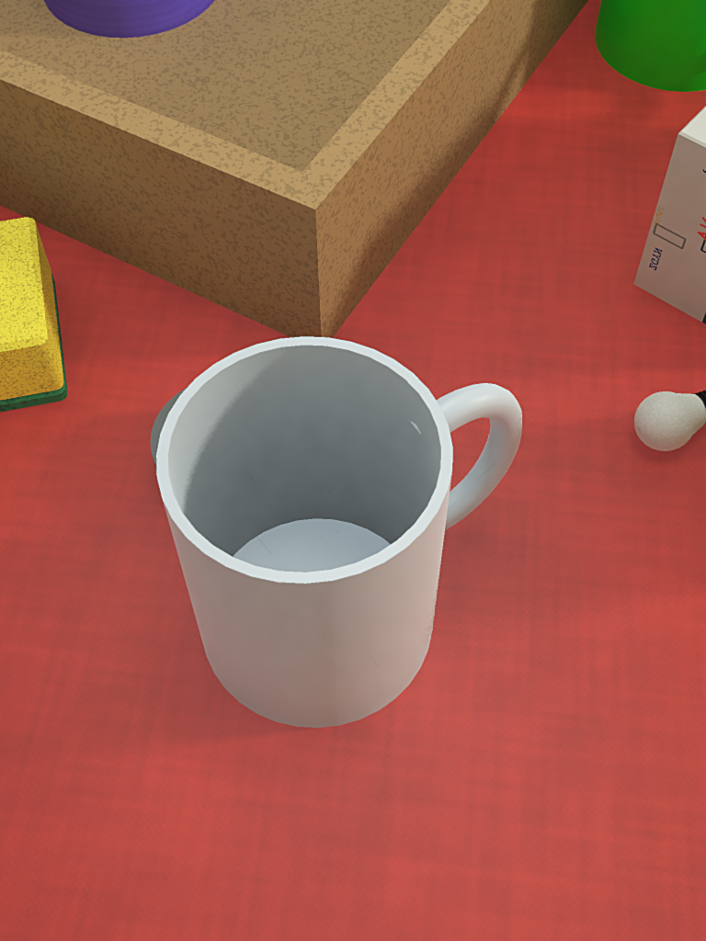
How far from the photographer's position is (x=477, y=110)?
19.05 inches

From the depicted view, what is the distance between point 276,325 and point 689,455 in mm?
165

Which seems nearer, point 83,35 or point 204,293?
point 204,293

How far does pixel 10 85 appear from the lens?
41.6cm

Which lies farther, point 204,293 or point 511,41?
point 511,41

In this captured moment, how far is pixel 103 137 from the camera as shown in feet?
1.346

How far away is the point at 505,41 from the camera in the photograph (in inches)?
18.78

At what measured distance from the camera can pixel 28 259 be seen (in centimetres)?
42.0

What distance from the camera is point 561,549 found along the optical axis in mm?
393

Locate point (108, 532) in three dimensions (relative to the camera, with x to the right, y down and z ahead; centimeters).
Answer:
(-8.6, 2.2, 39.8)

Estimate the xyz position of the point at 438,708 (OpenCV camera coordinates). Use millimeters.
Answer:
(27, 76, 362)

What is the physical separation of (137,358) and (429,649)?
16.4cm

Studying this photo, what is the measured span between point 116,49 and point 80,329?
171mm

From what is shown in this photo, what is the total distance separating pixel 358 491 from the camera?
1.230ft

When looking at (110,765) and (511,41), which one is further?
(511,41)

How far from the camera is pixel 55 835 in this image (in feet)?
1.118

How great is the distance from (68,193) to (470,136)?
172 millimetres

